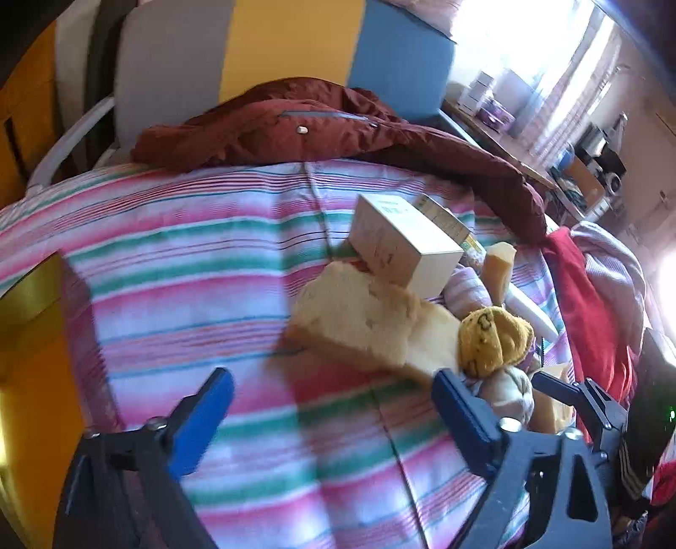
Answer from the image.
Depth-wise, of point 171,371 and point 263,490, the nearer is point 263,490.
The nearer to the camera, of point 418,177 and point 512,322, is point 512,322.
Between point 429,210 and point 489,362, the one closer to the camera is point 489,362.
